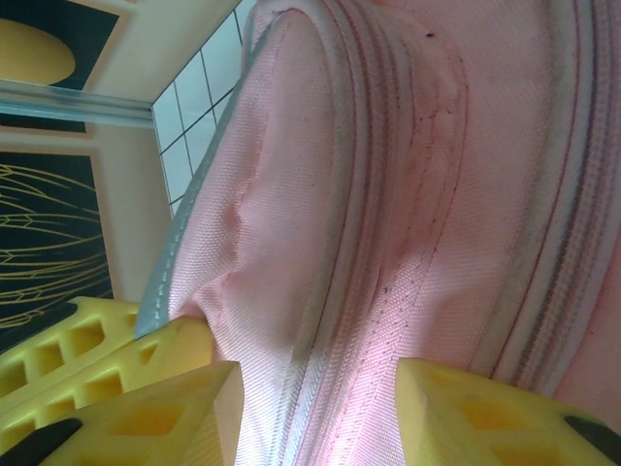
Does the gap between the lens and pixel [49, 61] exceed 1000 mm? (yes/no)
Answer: no
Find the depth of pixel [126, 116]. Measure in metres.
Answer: Roughly 0.755 m from the viewpoint.
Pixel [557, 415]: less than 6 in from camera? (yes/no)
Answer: yes
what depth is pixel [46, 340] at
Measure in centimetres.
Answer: I'd estimate 11.6 cm.
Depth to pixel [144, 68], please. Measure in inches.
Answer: I'd estimate 26.2 in.
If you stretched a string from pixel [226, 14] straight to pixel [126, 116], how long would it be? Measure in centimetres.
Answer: About 32.9 cm apart.
